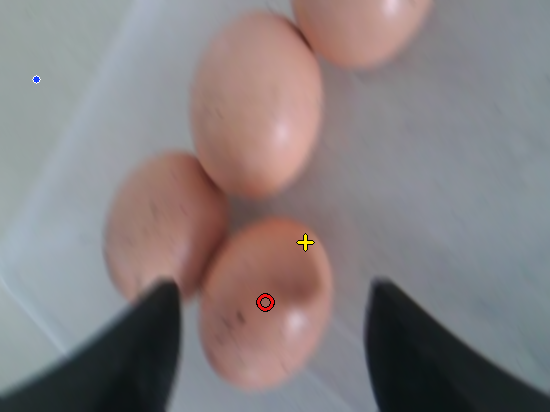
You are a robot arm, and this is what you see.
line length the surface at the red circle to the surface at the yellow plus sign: 2 cm
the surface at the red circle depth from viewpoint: 13 cm
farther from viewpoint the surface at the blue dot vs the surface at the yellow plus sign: The surface at the blue dot
